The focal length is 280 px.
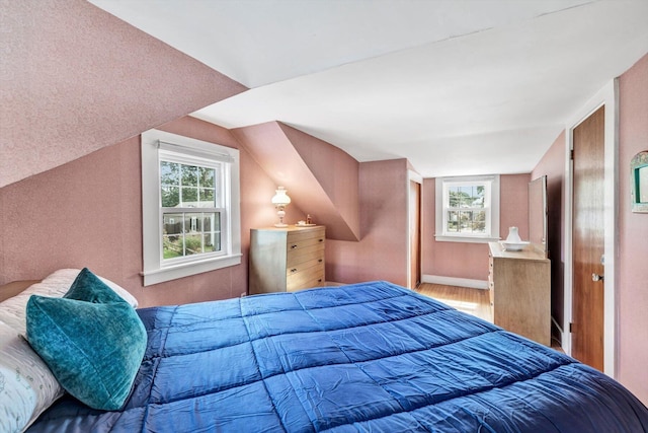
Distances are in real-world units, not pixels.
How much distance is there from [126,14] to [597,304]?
3049 mm

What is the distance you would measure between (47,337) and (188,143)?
81.4 inches

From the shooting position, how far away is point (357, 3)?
3.38 ft

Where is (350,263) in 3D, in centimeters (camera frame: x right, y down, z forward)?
(43, 74, 443)

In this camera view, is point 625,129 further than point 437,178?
No

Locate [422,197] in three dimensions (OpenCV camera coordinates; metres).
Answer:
(1.75, -0.34, 4.91)

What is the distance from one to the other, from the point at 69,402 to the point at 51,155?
3.24 ft

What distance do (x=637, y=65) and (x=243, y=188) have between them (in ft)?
10.4

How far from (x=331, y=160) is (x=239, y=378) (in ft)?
9.65

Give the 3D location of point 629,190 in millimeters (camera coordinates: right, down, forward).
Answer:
(1648, -142, 1497)

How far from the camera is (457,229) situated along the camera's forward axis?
4.74 m

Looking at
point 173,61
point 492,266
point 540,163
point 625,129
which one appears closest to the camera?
point 173,61

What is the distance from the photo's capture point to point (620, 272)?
5.23ft

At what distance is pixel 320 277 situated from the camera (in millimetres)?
3955

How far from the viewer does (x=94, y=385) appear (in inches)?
33.5

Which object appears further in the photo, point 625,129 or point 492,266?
point 492,266

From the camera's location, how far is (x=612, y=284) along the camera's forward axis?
5.39 feet

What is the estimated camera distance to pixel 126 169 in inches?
83.9

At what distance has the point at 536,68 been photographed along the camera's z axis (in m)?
1.60

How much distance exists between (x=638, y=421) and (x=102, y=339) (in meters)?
1.76

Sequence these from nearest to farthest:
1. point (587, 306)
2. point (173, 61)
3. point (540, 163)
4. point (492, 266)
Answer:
point (173, 61) → point (587, 306) → point (492, 266) → point (540, 163)

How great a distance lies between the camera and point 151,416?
32.6 inches
